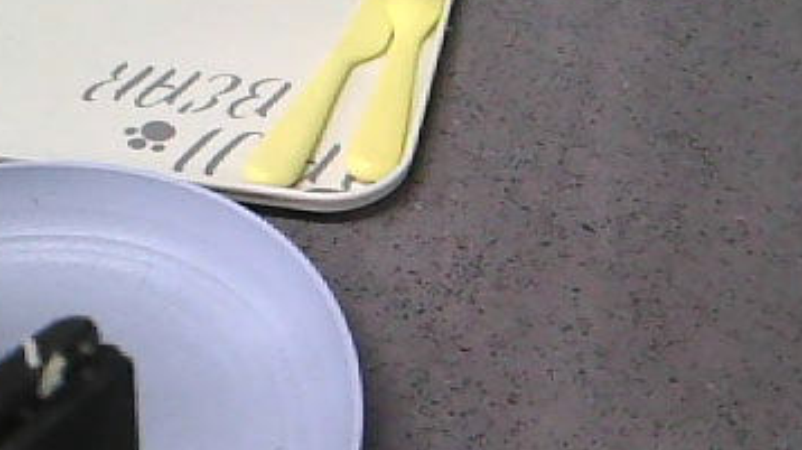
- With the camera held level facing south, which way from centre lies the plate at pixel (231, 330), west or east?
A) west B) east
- B) east
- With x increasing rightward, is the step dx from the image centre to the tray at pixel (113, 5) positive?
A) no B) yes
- A) no
